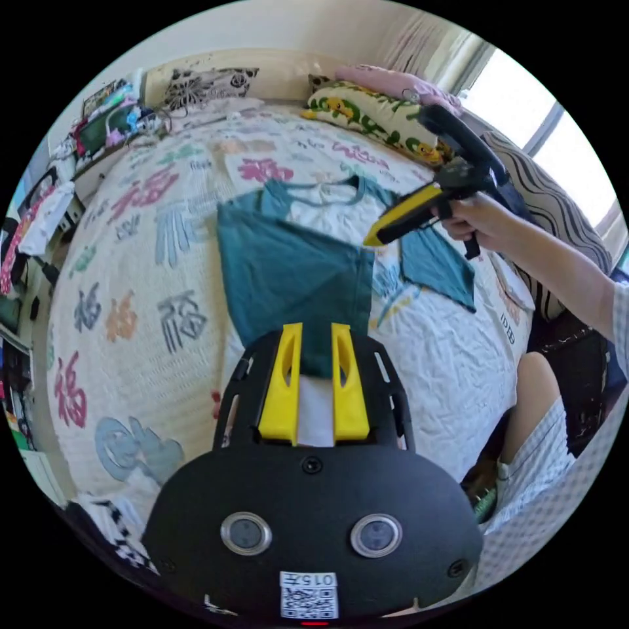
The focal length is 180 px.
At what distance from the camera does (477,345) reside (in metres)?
0.346

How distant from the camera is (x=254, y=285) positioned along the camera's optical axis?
269 mm

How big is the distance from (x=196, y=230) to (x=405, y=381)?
468 millimetres

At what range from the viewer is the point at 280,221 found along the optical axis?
0.322 metres

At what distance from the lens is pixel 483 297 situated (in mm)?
425

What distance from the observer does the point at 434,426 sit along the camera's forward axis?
259mm

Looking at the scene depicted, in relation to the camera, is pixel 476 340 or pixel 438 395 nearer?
pixel 438 395

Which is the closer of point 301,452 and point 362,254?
point 301,452

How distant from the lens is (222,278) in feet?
0.863

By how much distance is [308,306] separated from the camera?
0.277m

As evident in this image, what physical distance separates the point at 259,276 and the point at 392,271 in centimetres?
25.6

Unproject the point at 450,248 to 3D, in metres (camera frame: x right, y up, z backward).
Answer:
(0.378, 0.207, -0.422)

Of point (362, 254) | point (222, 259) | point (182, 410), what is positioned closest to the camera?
point (182, 410)

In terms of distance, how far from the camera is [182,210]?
294 millimetres

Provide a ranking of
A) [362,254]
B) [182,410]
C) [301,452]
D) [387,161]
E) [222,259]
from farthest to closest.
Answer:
1. [387,161]
2. [362,254]
3. [222,259]
4. [182,410]
5. [301,452]

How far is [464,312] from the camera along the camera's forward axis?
1.218 ft

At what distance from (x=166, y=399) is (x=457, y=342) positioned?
1.757 ft

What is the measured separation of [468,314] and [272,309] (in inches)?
18.02

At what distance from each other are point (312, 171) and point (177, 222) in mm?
393

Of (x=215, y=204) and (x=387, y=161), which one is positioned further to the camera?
(x=387, y=161)

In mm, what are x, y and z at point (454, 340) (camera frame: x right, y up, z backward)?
(292, -41, -331)

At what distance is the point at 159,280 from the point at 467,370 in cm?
62.1

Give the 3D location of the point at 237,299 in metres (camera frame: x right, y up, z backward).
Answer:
(-0.118, 0.032, -0.253)
